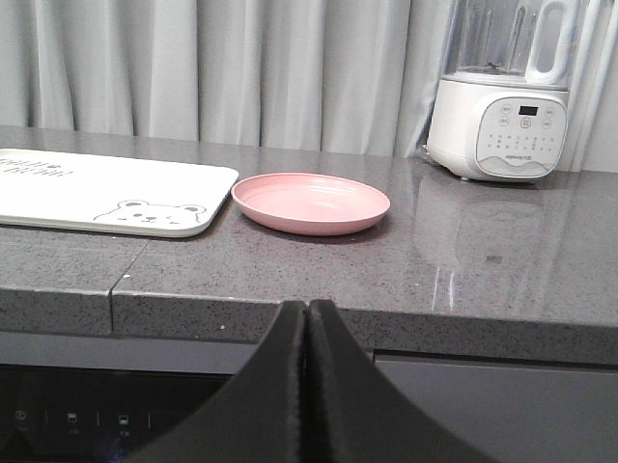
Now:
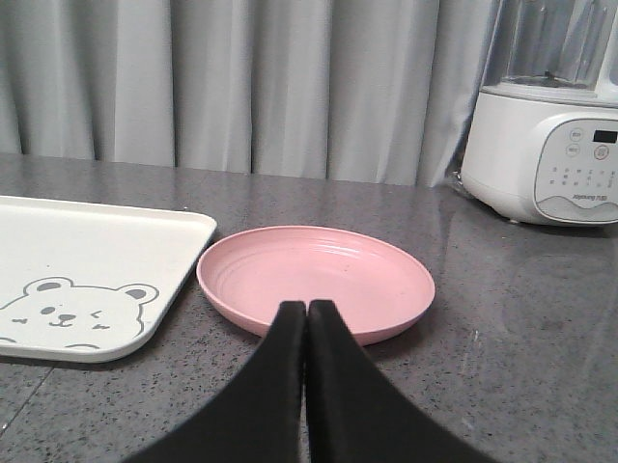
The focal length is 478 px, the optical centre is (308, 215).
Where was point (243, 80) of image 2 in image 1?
[254, 71]
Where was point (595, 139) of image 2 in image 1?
[520, 112]
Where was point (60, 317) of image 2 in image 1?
[147, 218]
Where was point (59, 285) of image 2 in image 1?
[140, 204]
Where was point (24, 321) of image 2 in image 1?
[125, 219]
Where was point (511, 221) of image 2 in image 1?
[462, 178]
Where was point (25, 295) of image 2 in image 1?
[119, 208]
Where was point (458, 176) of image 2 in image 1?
[426, 148]
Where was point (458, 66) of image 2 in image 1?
[425, 59]
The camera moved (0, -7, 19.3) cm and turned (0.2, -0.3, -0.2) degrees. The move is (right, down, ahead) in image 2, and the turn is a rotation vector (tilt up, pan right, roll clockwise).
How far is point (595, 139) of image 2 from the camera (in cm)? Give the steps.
Same point in image 1: (520, 112)
Lens distortion: small
Corrected for the turn = (520, 112) rotated by (-0.2, 0.3, 0.2) degrees = (523, 114)
Disparity in x = 523 - 595 = -72 px
Pixels from centre = 523 - 308 = 215 px
Depth = (focal length * move right - pixels from centre * move ahead) / disparity = (478 * 0 - 215 * 19.3) / (-72) = (0 - 4149.5) / (-72) = -4149.5 / (-72) = 57.6 cm
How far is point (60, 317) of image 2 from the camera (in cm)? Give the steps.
Same point in image 1: (147, 218)
Lens distortion: small
Corrected for the turn = (147, 218) rotated by (-0.2, 0.3, 0.2) degrees = (150, 219)
Disparity in y = 219 - 317 = -98 px
Pixels from centre = 219 - 215 = 4 px
Depth = (focal length * move down - pixels from centre * move ahead) / disparity = (478 * (-7) - 4 * 19.3) / (-98) = (-3346 - 77.2) / (-98) = -3423.2 / (-98) = 34.9 cm
